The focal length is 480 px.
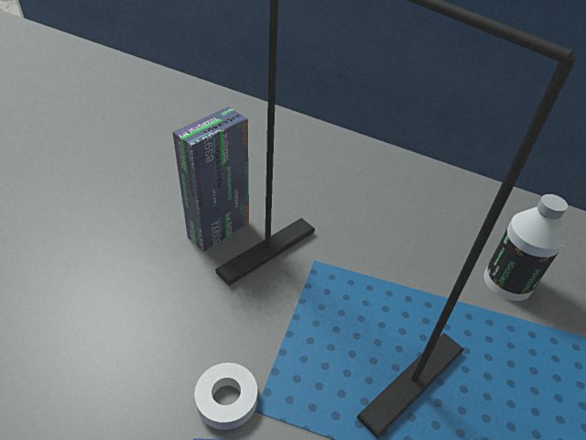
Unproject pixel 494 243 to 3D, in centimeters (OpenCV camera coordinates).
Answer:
(30.9, 3.6, 73.5)

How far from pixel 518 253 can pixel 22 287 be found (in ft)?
2.10

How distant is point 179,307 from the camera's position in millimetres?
621

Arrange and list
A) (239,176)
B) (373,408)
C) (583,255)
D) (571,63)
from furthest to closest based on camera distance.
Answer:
(583,255)
(239,176)
(373,408)
(571,63)

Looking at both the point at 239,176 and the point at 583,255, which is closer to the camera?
the point at 239,176

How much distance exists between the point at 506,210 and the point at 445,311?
1.342 ft

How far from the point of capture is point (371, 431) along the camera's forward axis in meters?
0.51

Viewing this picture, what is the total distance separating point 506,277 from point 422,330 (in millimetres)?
137

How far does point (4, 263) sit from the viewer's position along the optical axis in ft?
2.15

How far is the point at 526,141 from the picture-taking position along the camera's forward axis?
31.9 centimetres

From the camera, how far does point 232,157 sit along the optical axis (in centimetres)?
62.5

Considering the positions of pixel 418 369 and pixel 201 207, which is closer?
pixel 418 369

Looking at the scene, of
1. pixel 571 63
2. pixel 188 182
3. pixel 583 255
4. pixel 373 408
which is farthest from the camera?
pixel 583 255

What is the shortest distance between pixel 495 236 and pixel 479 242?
39.5 centimetres

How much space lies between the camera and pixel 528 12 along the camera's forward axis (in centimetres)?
76.2

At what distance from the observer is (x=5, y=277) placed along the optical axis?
0.64 meters

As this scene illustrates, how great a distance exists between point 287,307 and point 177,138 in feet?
0.84

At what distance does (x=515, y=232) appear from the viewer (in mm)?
602

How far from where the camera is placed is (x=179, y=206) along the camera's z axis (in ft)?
2.48

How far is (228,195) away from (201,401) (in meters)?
0.27

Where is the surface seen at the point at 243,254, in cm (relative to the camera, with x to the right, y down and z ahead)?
(-7.0, 4.8, 67.3)

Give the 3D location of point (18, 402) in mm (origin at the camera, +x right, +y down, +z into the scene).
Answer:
(-298, 198, 522)
